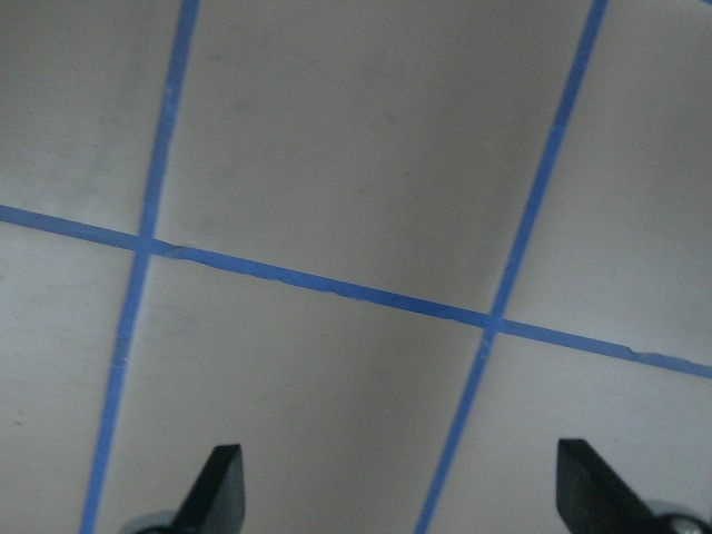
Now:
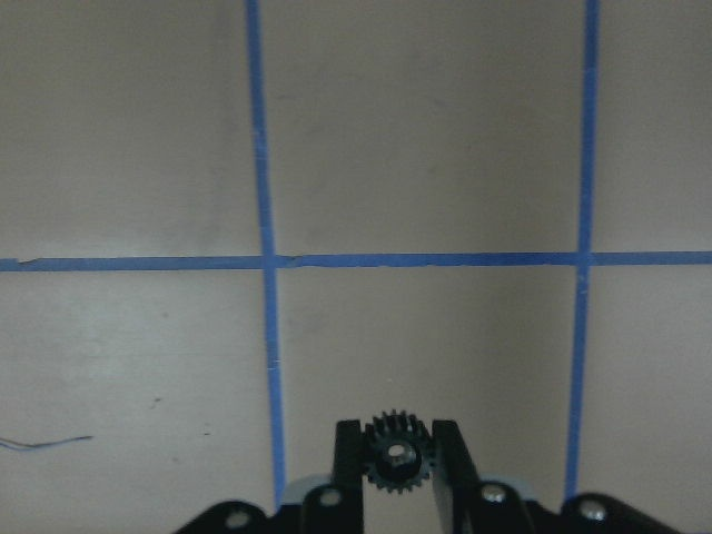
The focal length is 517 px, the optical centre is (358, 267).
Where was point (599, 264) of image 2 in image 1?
[507, 332]
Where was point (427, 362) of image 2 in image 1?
[302, 396]
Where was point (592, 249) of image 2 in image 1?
[505, 316]
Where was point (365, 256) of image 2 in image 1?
[260, 265]
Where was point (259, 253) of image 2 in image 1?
[135, 231]
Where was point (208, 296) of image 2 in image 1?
[59, 266]
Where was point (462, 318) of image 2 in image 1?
[351, 358]
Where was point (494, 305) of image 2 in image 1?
[388, 351]
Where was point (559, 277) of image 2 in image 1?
[462, 336]
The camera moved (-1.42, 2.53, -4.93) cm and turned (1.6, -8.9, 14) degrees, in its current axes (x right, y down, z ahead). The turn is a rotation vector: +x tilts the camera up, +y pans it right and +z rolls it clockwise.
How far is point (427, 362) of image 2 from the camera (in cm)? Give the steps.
Same point in image 1: (302, 396)
Lens distortion: small
Without the rotation = (302, 396) rotated by (-1.6, 8.9, -14) degrees = (417, 411)
Shift in y = 411 - 362 = 49 px
Pixels from centre = 411 - 267 = 144 px
Depth = (focal length × move down - pixels from centre × move ahead) / shift = (517 × 2.53 - 144 × (-4.93)) / 49 = (1308.01 - (-709.92)) / 49 = 2017.93 / 49 = 41.2 cm
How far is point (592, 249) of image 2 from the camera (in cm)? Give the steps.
Same point in image 1: (505, 316)
Lens distortion: small
Without the rotation = (505, 316) rotated by (-1.6, 8.9, -14) degrees = (606, 284)
Shift in y = 284 - 249 = 35 px
Pixels from centre = 284 - 267 = 17 px
Depth = (focal length × move down - pixels from centre × move ahead) / shift = (517 × 2.53 - 17 × (-4.93)) / 35 = (1308.01 - (-83.81)) / 35 = 1391.82 / 35 = 39.8 cm
